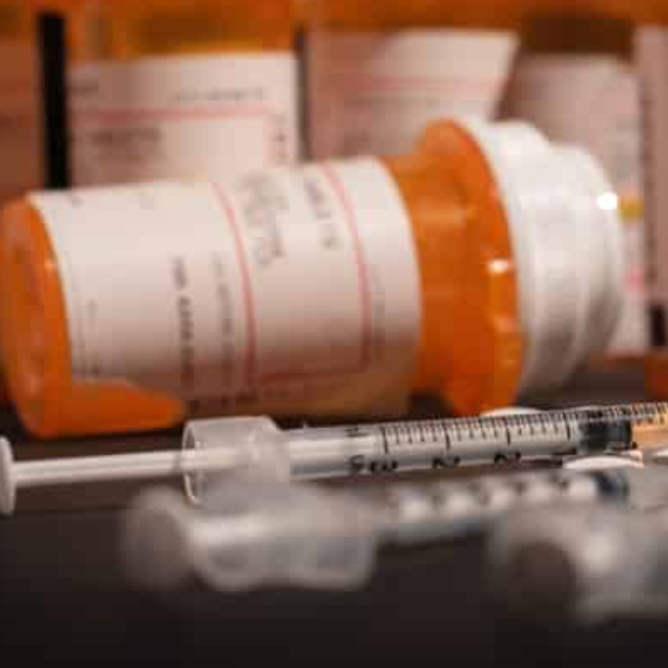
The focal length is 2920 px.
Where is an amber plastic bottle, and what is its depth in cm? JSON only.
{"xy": [309, 285], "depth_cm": 40.6}
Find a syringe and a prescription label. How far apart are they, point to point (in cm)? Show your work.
Syringe: pixel (411, 445), depth ≈ 36.6 cm
Prescription label: pixel (244, 287), depth ≈ 40.4 cm
Gap in the image plane ≈ 3.0 cm
Depth gap = 40.4 - 36.6 = 3.8 cm
Straight-line distance = √(gap in the image plane² + depth gap²) = √(3.0² + 3.8²) = 4.8 cm
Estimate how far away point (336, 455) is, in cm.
36.2
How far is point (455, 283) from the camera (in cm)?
42.0
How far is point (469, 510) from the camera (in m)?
0.328
